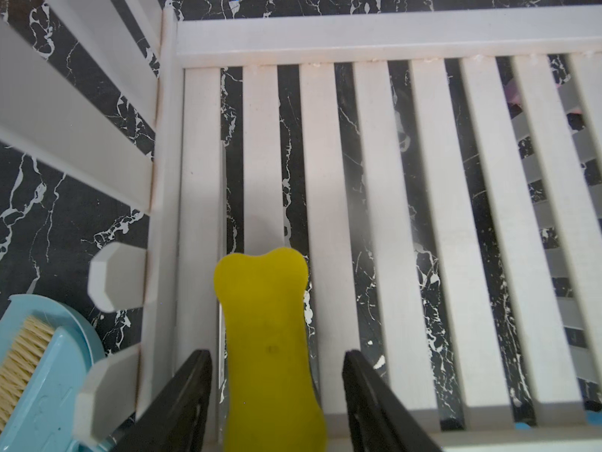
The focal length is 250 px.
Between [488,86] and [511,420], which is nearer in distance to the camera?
[511,420]

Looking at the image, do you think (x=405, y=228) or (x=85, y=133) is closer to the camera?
(x=85, y=133)

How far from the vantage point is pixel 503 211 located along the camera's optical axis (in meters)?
0.129

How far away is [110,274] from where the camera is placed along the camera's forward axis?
77mm

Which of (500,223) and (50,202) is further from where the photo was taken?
(50,202)

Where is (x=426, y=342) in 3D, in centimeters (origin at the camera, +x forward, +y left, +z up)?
(11.5, -5.3, -4.7)

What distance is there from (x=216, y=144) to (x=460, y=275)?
0.133 metres

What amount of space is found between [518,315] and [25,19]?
0.535 meters

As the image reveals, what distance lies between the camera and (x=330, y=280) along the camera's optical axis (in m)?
0.121

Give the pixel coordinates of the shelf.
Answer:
(414, 235)

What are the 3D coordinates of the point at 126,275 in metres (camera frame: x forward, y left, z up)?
(0.086, 0.063, -0.017)

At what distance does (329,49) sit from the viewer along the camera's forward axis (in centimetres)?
13.1

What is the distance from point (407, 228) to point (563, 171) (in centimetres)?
8.5

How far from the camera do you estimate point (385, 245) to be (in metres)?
0.122

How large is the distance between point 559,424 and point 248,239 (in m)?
0.146

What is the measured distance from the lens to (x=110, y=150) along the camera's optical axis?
0.078 metres

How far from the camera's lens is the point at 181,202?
121 millimetres

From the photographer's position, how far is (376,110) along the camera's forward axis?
5.31 inches
